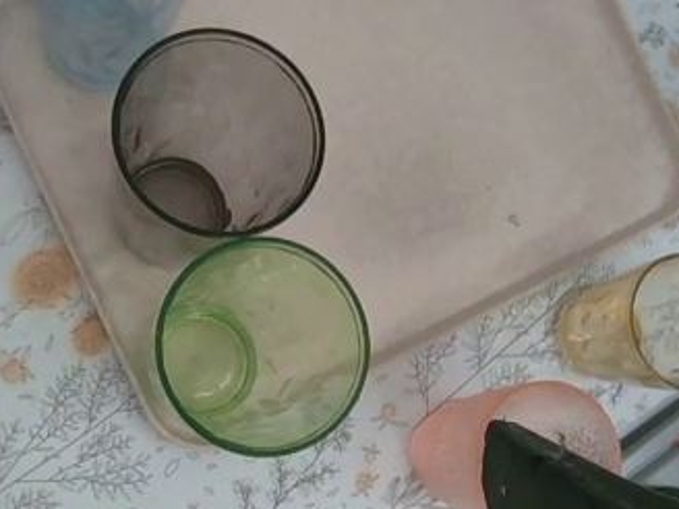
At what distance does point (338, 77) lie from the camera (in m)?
0.49

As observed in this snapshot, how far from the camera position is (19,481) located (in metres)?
0.39

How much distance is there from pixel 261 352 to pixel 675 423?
279mm

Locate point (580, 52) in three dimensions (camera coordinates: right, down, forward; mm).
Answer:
(150, -126, 554)

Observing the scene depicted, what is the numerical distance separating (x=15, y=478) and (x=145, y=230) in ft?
0.52

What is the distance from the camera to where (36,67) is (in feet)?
1.41

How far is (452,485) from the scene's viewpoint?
0.40 metres

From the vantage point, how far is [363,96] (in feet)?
1.62

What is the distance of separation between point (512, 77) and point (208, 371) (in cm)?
26.6

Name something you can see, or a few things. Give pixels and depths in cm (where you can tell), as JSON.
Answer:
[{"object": "green glass", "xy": [261, 342]}, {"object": "grey glass", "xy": [216, 135]}, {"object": "pale pink tray", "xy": [458, 63], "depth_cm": 52.2}]

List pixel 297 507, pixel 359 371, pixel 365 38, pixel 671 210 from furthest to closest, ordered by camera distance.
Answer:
pixel 671 210 → pixel 365 38 → pixel 297 507 → pixel 359 371

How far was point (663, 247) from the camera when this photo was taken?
55.4 cm

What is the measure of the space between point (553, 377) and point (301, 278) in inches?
9.23

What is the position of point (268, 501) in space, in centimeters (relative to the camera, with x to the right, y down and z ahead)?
(-3.9, 13.6, 43.4)

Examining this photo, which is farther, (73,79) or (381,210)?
(381,210)

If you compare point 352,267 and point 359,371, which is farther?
point 352,267

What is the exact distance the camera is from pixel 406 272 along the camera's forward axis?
0.48 metres

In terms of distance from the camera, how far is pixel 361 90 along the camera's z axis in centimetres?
49.5
